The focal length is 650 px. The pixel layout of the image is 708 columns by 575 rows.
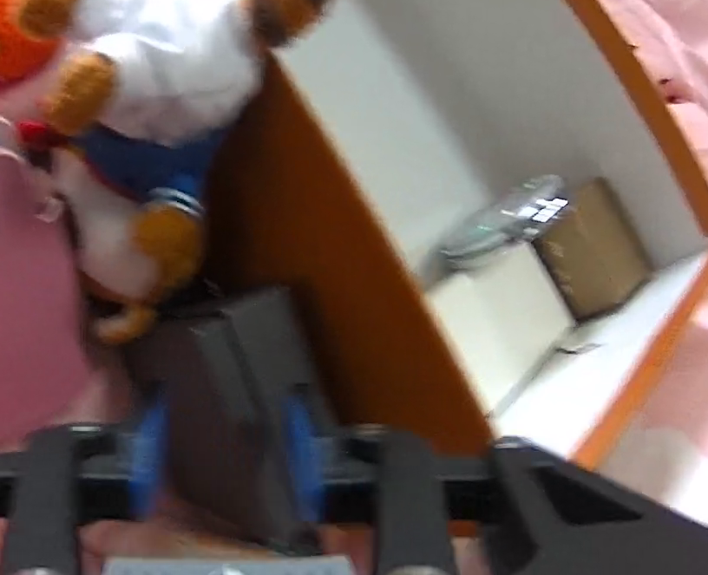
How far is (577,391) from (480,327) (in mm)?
63

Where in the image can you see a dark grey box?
(240, 382)

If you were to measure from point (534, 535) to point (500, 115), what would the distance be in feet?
1.10

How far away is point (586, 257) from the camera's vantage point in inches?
12.56

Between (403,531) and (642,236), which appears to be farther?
(642,236)

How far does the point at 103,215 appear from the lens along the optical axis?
173 mm

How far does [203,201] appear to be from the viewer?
21.8 cm

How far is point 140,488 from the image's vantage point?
3.46 inches

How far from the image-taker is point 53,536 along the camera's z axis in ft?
0.20

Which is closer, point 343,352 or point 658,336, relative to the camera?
point 343,352

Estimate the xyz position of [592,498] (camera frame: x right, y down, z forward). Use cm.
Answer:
(3.3, 2.8, 8.0)

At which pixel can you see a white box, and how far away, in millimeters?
(492, 321), 308 millimeters

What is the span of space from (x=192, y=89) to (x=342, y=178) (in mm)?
45

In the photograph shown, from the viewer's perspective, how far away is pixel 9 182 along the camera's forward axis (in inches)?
5.69

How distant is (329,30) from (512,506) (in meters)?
0.32

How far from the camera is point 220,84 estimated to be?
157mm

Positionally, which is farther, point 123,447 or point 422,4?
point 422,4

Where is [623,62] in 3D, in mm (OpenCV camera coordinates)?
(143, -111, 301)

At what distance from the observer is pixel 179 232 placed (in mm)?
176
